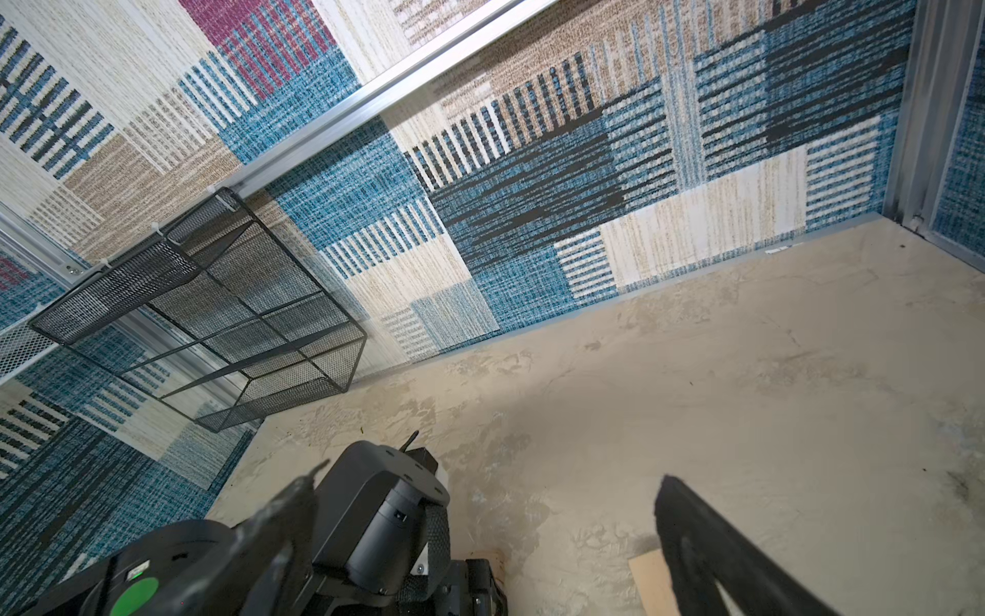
Question: Does pointing the jaws straight at the lime green disc require an upward or a downward shift in the gripper camera image? Tell me briefly.
Answer: Down, toward the lime green disc.

Question: What's the distance to the lime green disc from the camera position? Answer in a sentence.
Answer: It's 142 mm away.

Question: Quick one: lateral offset from the jaws to the lime green disc? Tell me briefly.
Answer: Around 141 mm to the left.

